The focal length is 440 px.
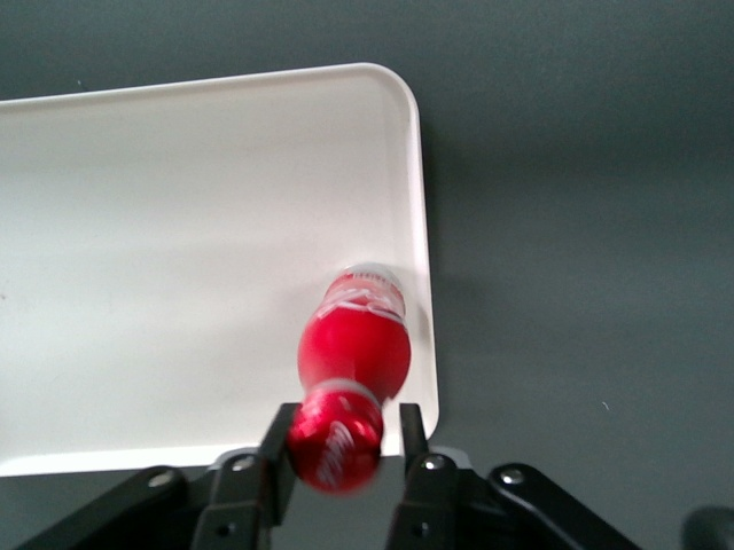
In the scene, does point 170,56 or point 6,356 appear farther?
point 6,356

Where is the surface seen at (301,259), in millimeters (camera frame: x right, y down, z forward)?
(-49, -11, 306)

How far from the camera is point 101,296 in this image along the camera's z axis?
12.37 inches

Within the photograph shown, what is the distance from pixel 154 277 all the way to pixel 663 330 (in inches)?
14.24

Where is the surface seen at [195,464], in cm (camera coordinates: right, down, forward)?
(-13.5, 14.5, 33.6)

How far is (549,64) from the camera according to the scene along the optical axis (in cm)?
27.9

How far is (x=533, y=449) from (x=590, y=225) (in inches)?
6.69

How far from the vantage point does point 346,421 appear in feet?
0.404

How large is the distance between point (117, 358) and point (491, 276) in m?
0.277

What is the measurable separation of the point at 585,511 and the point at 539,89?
264mm

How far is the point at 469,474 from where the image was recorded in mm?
118

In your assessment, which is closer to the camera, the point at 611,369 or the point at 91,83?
the point at 91,83

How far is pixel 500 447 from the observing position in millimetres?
330

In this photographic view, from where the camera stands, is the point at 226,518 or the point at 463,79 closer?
the point at 226,518

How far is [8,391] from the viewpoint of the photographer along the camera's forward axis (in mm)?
330

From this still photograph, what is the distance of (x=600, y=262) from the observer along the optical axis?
30.2 centimetres

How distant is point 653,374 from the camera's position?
31.6 centimetres

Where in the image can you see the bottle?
[353,340]
